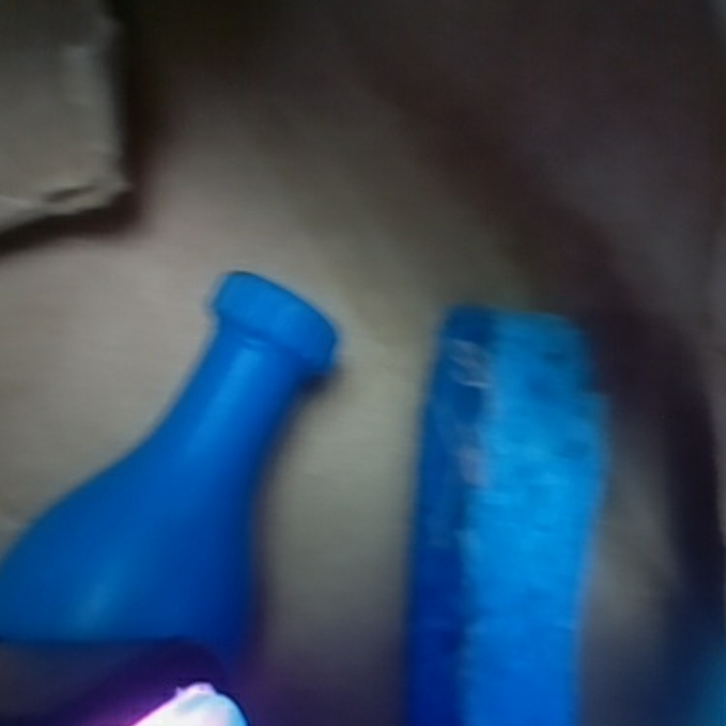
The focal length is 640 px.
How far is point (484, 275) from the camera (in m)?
0.10
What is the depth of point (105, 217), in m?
0.09
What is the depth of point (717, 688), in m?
0.10
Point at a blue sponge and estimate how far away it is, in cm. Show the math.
Pixel: (512, 463)
Edges: (410, 584), (580, 598)
Size in pixels = √((580 − 410)² + (598 − 584)²) = 171 px
Physical size ≈ 2.2 cm
Depth = focal length × physical size / size in pixels = 640 × 2.2 / 171 = 8.2 cm
